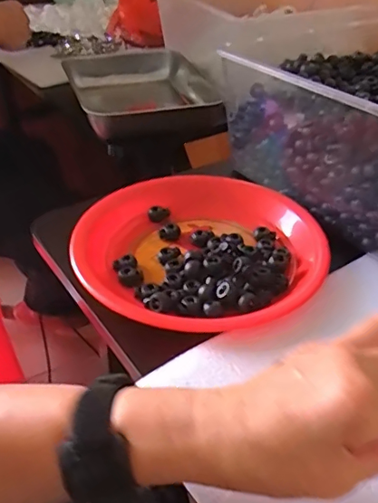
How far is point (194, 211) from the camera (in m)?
0.468
